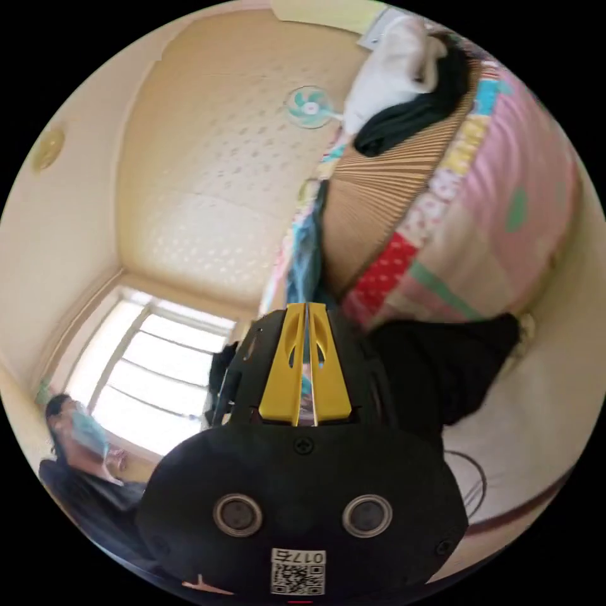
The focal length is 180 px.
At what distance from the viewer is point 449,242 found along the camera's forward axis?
6.51 inches

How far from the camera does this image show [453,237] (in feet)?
0.521
